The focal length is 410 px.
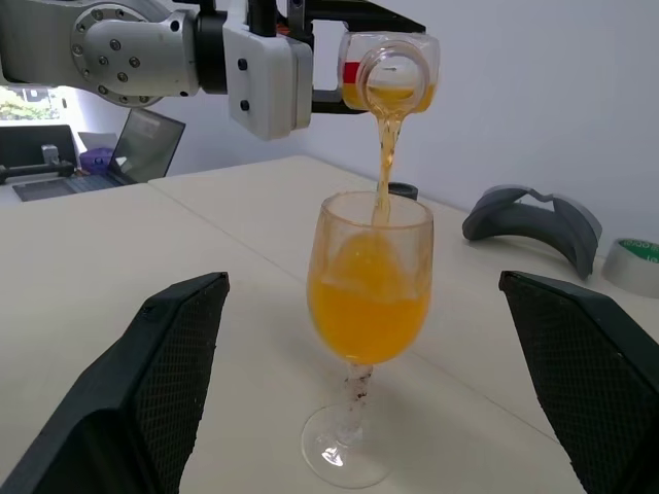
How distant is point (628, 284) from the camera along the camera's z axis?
0.49 m

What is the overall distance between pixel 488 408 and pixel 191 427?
0.966ft

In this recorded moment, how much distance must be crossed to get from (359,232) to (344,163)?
0.67 m

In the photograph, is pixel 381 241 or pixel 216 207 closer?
pixel 381 241

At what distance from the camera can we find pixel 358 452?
270 mm

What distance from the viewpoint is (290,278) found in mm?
459

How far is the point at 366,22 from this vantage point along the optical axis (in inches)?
9.08

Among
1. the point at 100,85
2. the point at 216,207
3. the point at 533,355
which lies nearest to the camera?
the point at 533,355

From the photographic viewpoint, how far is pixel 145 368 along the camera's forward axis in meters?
0.06

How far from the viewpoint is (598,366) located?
68 mm

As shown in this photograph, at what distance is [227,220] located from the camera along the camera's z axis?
583 mm

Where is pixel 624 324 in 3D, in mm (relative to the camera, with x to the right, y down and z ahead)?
(52, 14, 70)

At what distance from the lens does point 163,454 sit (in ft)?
0.21

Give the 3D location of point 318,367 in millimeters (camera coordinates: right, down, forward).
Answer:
(-7, 101, 337)

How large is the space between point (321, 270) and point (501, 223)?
438 millimetres

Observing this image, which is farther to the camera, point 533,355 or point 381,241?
point 381,241

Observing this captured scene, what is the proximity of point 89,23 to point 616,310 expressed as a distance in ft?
0.87

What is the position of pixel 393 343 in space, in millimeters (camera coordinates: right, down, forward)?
(33, 47, 200)

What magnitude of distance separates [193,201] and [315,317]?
488 mm

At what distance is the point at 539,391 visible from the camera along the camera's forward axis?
3.40 inches

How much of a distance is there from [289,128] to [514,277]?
0.14m

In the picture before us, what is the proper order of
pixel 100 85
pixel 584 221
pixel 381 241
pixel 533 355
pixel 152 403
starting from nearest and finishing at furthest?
pixel 152 403, pixel 533 355, pixel 381 241, pixel 100 85, pixel 584 221

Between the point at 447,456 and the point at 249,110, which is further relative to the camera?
the point at 447,456
